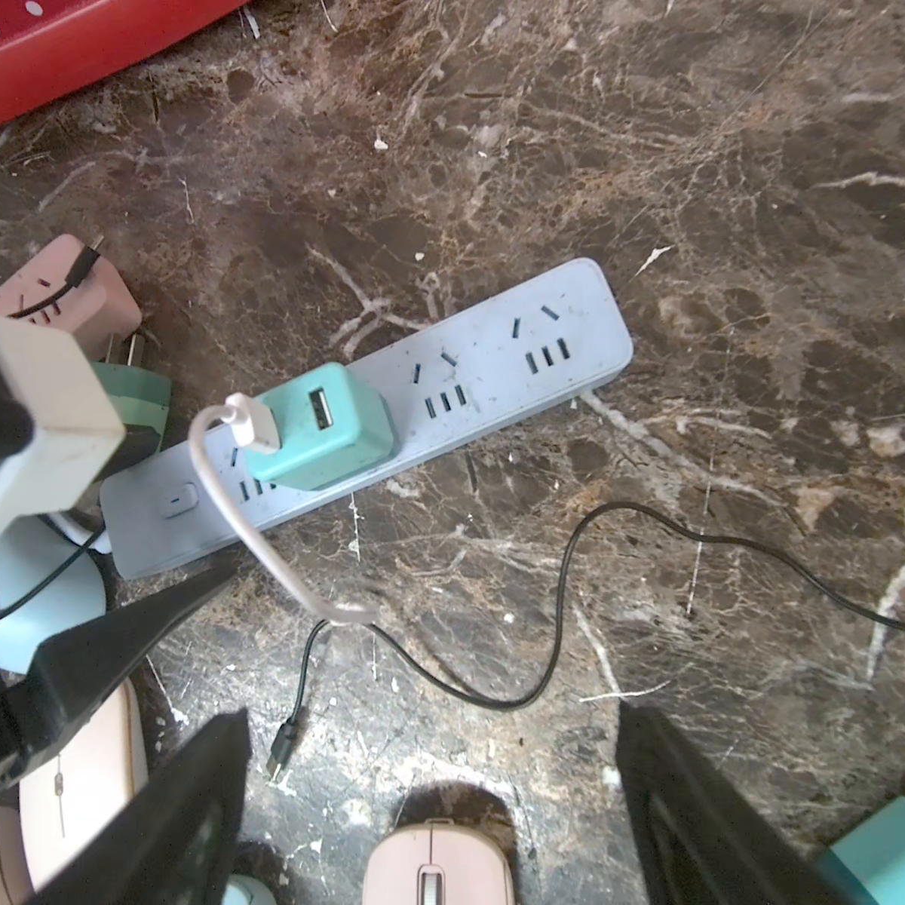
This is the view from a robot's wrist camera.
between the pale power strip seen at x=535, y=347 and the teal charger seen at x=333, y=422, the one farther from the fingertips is the pale power strip.
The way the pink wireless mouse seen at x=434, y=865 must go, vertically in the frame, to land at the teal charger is up.
